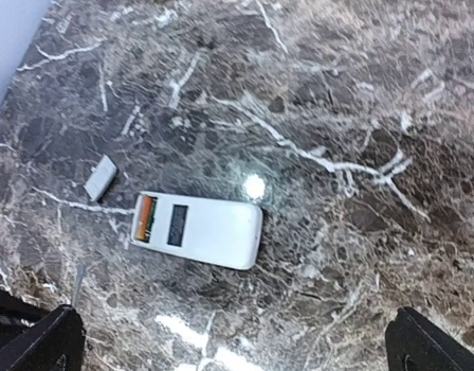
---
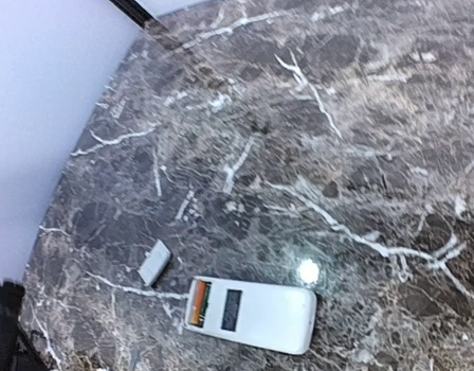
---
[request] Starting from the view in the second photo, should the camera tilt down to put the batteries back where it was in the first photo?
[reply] yes
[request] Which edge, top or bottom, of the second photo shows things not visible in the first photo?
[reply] top
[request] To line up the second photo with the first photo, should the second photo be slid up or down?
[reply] up
